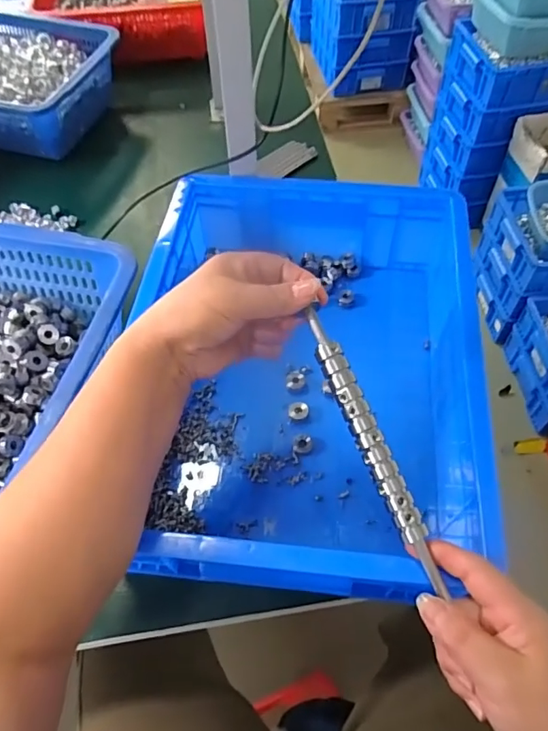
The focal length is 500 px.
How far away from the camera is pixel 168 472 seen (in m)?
0.468

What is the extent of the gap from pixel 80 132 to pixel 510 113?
1301 mm

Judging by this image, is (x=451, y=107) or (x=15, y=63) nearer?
(x=15, y=63)

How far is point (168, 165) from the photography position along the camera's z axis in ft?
2.588

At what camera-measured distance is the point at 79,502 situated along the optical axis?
0.299 metres

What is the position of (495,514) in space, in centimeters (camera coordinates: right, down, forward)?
(15.5, 10.4, 34.0)

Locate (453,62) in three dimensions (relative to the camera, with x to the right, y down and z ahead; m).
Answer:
(0.567, -0.946, 1.645)

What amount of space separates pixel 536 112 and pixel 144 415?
170.3cm

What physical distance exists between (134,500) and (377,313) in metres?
0.360

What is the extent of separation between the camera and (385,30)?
6.464 ft

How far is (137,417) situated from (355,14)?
2061 millimetres

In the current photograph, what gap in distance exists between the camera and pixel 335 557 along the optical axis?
1.109 ft

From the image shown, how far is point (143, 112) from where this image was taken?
84.9 centimetres

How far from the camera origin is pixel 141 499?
32.7cm

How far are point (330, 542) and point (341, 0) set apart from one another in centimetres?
206.9

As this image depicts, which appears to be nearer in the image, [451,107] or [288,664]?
[288,664]

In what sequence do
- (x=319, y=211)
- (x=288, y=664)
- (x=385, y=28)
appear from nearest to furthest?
(x=319, y=211)
(x=288, y=664)
(x=385, y=28)

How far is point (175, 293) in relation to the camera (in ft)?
1.139

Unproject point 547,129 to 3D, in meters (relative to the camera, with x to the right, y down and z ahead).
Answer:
(0.854, -0.729, 1.608)

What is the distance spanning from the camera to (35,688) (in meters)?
0.260

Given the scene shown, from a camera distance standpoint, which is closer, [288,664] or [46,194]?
[46,194]

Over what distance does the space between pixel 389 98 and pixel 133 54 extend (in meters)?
1.444

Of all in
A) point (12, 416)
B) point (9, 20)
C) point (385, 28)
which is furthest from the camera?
point (385, 28)
